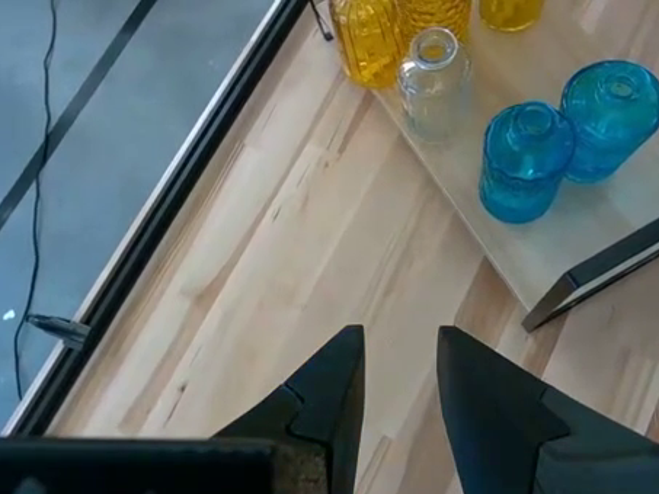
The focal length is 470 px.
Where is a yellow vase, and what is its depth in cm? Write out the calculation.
Location: (376, 73)
Endpoints: (340, 47), (399, 34)
Size in pixels = √((399 - 340)² + (47 - 34)²) = 60 px
True size ≈ 5.5 cm
Distance = focal length × true size / size in pixels = 470 × 5.5 / 60 = 43.1 cm
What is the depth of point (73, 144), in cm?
168.8
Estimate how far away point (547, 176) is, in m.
0.324
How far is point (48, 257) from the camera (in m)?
1.567
